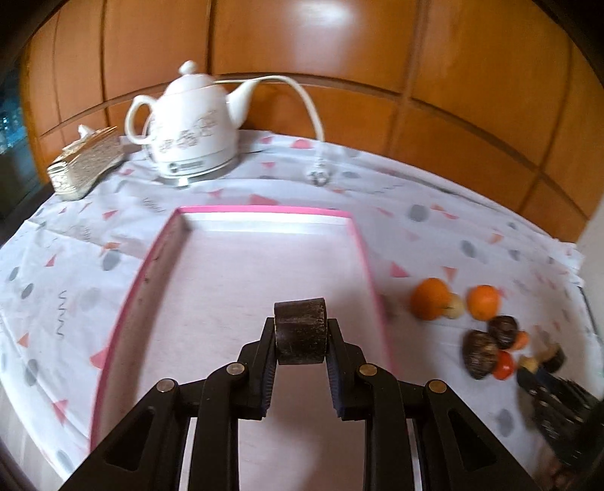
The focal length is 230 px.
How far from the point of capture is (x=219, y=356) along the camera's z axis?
150 millimetres

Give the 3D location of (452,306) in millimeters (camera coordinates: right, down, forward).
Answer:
(147, 41, 187)

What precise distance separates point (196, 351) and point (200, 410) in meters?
0.106

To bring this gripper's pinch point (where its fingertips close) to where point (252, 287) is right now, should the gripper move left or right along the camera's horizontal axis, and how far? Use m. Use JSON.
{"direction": "left", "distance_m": 0.040}

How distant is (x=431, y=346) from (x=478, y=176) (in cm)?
42.5

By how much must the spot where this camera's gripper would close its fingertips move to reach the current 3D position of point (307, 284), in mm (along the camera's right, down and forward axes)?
(6, -16, 72)

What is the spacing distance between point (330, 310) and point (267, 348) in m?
0.103

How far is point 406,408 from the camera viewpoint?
2.44 inches

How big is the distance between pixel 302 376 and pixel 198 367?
74mm

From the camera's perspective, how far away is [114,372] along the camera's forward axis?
0.111 metres

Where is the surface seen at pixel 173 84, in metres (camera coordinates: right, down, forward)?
(-0.193, -0.271, 0.234)

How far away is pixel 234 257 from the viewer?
216mm

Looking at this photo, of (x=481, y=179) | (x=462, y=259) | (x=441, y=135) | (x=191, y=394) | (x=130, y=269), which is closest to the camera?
(x=191, y=394)

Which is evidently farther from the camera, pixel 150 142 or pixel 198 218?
pixel 150 142

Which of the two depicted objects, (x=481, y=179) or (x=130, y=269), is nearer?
(x=130, y=269)

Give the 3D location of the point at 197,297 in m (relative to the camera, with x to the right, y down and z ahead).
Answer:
(-0.087, 0.029, 0.182)

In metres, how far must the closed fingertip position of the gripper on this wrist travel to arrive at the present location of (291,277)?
0.079

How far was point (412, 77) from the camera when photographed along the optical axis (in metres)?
0.278

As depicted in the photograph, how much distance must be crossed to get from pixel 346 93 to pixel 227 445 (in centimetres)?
47.0

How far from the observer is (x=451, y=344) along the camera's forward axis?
0.573 feet

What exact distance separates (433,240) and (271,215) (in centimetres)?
21.9

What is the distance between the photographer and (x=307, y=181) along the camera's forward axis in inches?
13.13

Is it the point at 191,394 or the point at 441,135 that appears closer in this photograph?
the point at 191,394

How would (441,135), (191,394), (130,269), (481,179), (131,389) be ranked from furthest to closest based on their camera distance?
(481,179) > (441,135) > (130,269) > (131,389) > (191,394)

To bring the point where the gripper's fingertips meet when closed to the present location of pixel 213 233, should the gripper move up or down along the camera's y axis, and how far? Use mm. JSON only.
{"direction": "up", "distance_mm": 66}

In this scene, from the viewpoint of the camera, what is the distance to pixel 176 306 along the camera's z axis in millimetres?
172

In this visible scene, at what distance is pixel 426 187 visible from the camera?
374 mm
